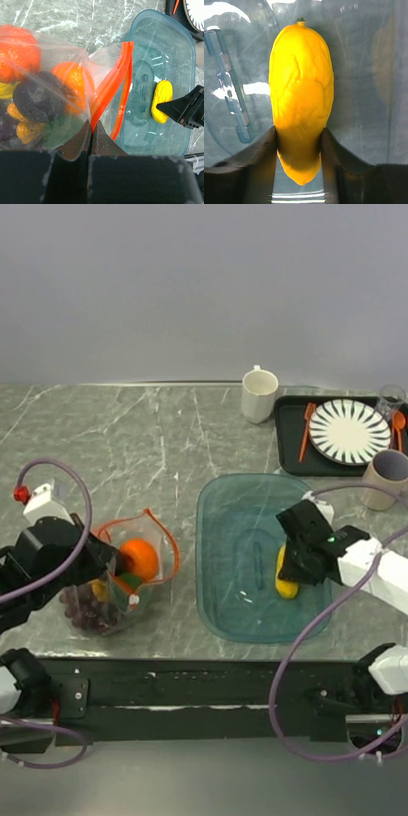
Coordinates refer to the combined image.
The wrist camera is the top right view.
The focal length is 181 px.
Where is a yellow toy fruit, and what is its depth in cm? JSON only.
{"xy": [301, 87], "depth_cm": 11.1}
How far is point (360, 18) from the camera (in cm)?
13.1
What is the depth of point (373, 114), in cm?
16.1
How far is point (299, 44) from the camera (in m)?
0.107
